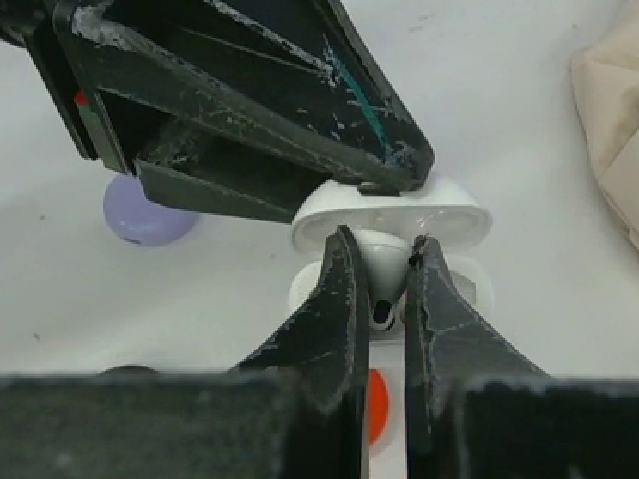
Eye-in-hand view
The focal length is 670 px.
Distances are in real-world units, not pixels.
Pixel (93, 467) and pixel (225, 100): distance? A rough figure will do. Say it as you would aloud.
twelve centimetres
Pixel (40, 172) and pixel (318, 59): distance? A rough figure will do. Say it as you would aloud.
twenty-nine centimetres
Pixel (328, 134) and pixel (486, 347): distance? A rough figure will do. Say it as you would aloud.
seven centimetres
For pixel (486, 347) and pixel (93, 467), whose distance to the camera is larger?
pixel (486, 347)
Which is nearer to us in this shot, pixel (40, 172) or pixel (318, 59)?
pixel (318, 59)
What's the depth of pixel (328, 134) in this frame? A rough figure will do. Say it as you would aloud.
fifteen centimetres
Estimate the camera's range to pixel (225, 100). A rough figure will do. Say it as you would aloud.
fifteen centimetres
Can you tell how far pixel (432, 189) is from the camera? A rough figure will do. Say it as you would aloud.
fifteen centimetres
